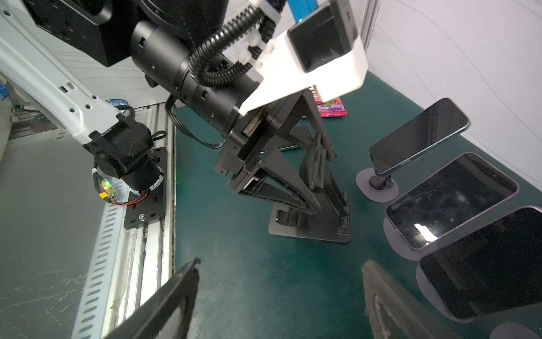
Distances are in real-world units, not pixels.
I'd like to know the distance between the spot at (262, 70) and the spot at (76, 257).
=> About 17.8 inches.
I need to know: is the spot at (182, 214) nearer the camera than the spot at (262, 70) is? Write 1 for yes and 0 for no.
=> 0
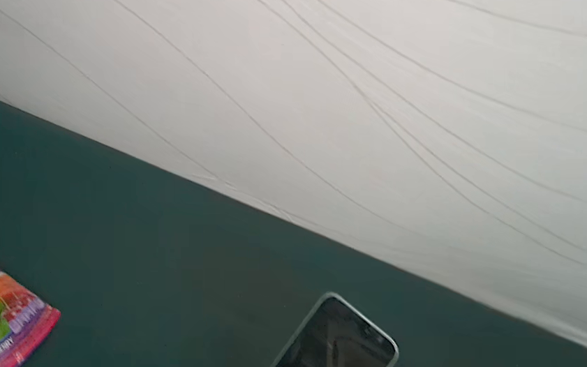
I'd like to know the distance between the spot at (47, 237) and the spot at (536, 340).
=> About 28.2 inches.
I need to know: is the spot at (357, 181) nearer the camera than the spot at (26, 362) is? Write 1 for yes and 0 for no.
=> 0
